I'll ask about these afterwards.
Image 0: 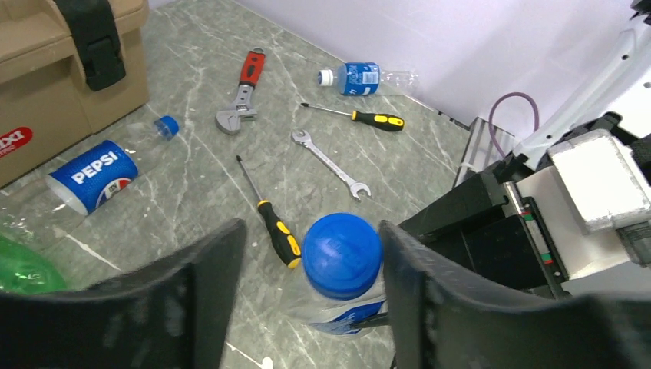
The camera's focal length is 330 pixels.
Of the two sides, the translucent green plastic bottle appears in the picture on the left.
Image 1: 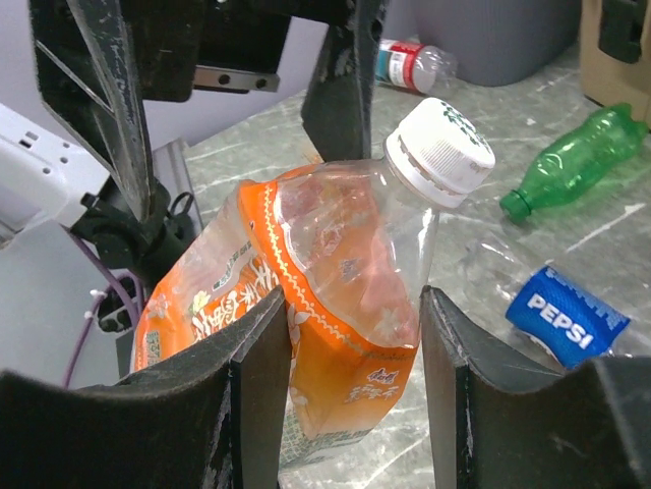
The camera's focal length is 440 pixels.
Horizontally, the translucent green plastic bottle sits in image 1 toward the right.
